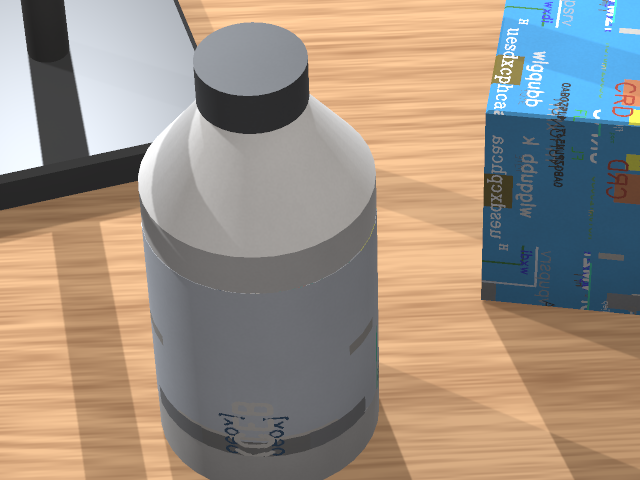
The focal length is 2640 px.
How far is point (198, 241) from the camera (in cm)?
69.4
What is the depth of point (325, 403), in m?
0.738
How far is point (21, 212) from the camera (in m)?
0.844
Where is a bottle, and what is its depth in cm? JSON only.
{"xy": [262, 268], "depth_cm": 69.5}
